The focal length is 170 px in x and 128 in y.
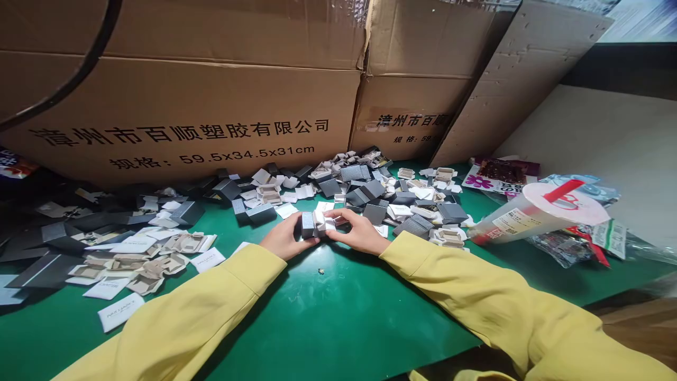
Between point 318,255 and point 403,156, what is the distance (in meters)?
0.460

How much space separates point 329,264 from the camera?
0.304m

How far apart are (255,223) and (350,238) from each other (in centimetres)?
20.1

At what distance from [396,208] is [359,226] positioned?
0.119m

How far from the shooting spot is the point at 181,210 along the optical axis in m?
0.325

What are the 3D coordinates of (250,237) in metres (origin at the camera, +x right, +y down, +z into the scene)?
(-0.174, 0.121, 0.335)

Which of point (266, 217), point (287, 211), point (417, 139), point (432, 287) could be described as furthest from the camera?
point (417, 139)

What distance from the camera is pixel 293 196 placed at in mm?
421

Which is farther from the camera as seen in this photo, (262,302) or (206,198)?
(206,198)

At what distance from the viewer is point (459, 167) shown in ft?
2.094

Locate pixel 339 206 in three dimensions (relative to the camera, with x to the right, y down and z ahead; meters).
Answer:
(0.002, 0.048, 0.413)

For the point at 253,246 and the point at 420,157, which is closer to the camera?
the point at 253,246

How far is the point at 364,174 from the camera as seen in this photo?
0.415 meters

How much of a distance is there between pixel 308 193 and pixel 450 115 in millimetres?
487

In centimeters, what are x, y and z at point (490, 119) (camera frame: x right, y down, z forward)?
(44.9, -28.2, 49.9)

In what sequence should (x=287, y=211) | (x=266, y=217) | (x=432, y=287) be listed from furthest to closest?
(x=287, y=211) > (x=266, y=217) > (x=432, y=287)

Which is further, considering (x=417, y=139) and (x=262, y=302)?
(x=417, y=139)

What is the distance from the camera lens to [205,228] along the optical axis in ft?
1.138

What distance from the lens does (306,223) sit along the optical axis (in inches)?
11.50

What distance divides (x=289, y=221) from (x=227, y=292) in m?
0.143

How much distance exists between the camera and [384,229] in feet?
1.197

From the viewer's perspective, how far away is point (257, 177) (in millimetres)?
430

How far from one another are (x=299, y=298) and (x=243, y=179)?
0.368m
